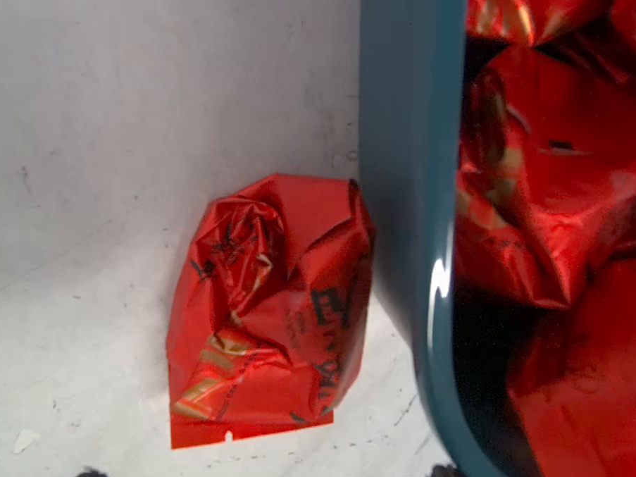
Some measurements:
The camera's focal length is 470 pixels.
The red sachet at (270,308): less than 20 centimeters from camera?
yes
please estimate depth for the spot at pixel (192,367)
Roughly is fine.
Maybe 12 centimeters.
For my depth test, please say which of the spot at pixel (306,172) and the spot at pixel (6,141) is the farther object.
I think the spot at pixel (306,172).
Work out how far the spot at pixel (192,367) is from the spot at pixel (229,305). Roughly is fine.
About 2 centimeters apart.
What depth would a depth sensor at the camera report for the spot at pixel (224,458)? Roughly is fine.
The spot at pixel (224,458) sits about 16 centimeters away.
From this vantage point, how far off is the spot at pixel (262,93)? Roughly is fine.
The camera is 12 centimeters from the spot at pixel (262,93).
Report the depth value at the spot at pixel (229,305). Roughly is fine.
The camera is 11 centimeters from the spot at pixel (229,305).
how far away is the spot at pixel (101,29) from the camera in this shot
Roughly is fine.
Around 11 centimeters.
